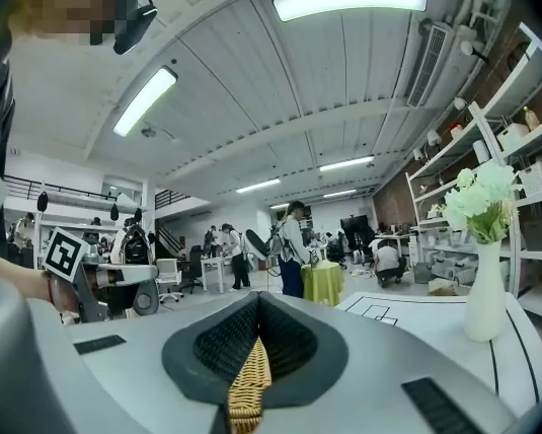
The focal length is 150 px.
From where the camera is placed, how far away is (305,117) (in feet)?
7.276

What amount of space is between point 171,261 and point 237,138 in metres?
2.730

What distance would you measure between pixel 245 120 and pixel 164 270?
314.0cm

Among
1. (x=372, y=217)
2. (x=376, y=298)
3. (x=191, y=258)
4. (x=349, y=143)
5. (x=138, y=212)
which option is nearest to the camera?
(x=376, y=298)

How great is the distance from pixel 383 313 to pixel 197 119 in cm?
283.3

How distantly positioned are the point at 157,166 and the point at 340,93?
3.874 m

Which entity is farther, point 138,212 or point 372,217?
point 372,217

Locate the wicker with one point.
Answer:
(247, 392)

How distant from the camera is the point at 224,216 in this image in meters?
4.933

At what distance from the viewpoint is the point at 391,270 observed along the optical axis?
2.156 m

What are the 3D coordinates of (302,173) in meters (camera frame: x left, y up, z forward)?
(-0.941, 1.277, 4.418)

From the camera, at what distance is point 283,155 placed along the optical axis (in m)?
3.395

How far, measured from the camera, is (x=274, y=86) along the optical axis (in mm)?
1637

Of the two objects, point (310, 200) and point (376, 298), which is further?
point (310, 200)

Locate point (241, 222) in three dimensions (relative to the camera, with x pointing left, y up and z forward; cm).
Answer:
(96.0, -18.4, 491.5)

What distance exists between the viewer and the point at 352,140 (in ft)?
9.550

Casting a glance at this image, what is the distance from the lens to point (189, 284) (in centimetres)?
333.9

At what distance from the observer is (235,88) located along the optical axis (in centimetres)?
158.4
